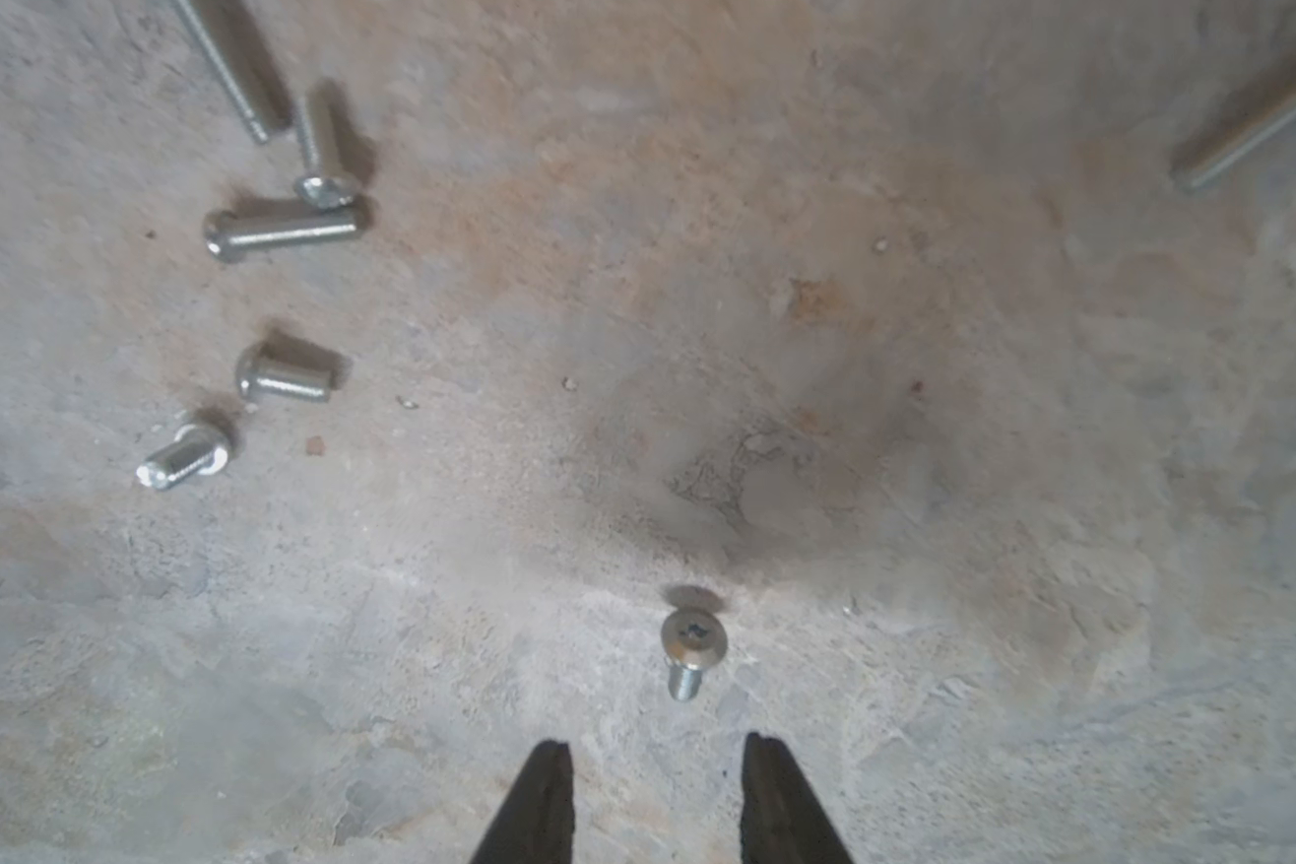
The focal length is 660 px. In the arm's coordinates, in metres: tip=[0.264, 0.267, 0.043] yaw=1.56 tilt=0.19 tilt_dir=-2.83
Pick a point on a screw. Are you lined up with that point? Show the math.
Screw: at (688, 632)
Where the gripper would land: (671, 635)
Gap right in the image ≈ 0.003 m
Gap up in the image ≈ 0.001 m
Image right, in the arm's axes = (cos(yaw), sin(yaw)) = (cos(1.56), sin(1.56)) = (0.011, 1.000)
Image up, in the arm's axes = (-sin(yaw), cos(yaw)) = (-1.000, 0.011)
Move = gap right × image right + gap up × image up = 0.003 × (0.011, 1.000) + 0.001 × (-1.000, 0.011) = (-0.001, 0.003) m
New position = tip + move = (0.264, 0.267) + (-0.001, 0.003) = (0.263, 0.270) m
Length of the move = √((-0.001)² + 0.003²) = 0.003 m
Lined up (within 0.02 m)? 0.003 < 0.02, so yes
